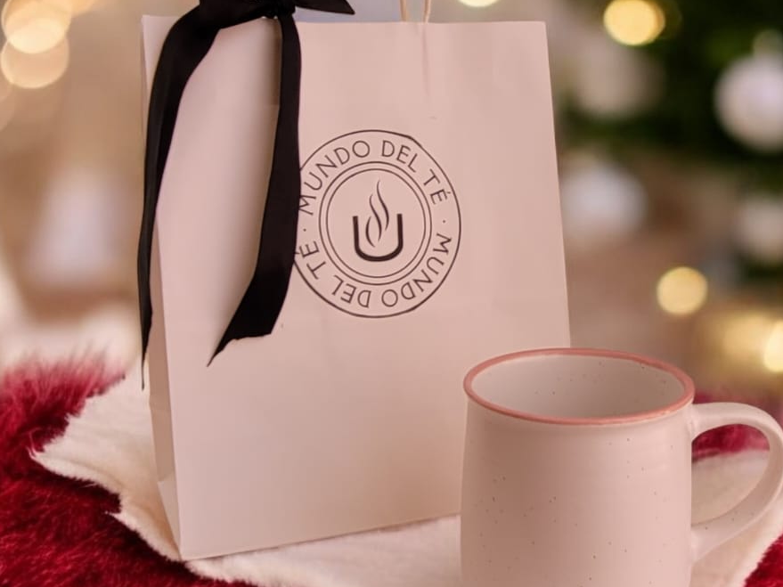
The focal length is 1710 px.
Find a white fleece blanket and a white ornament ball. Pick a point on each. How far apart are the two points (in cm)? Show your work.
White fleece blanket: pixel (429, 560), depth ≈ 65.8 cm
White ornament ball: pixel (765, 100), depth ≈ 132.4 cm
Gap across the image ≈ 33.9 cm
Depth gap = 132.4 - 65.8 = 66.6 cm
Total distance = sqrt(gap across the image^2 + depth gap^2) = sqrt(33.9^2 + 66.6^2) = 74.7 cm
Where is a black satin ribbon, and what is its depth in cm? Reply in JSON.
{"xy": [285, 142], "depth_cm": 65.2}
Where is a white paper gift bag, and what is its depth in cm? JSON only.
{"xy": [333, 246], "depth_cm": 66.7}
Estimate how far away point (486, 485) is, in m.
0.60
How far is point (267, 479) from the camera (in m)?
0.66
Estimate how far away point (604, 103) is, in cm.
150.6
